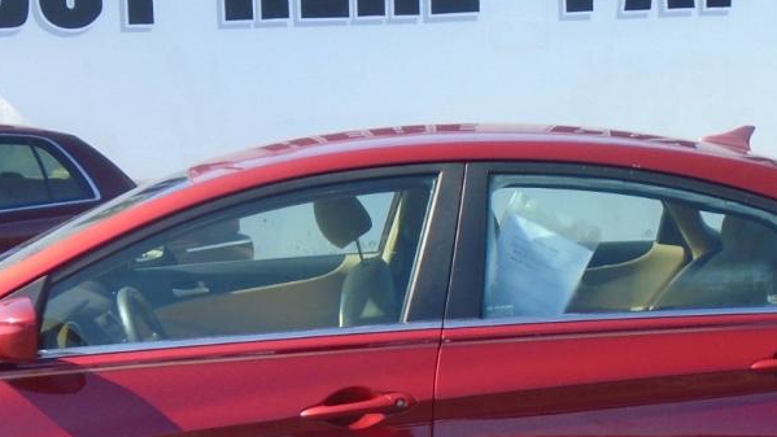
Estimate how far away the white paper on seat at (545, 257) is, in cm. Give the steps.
Opposite edges: (519, 211), (519, 317)
True size ≈ 28.1 cm
Size in the image = 317 - 211 = 106 px
Focal length ≈ 1480 px
Distance from the camera = focal length * true size / size in the image = 1480 * 28.1 / 106 = 392.3 cm
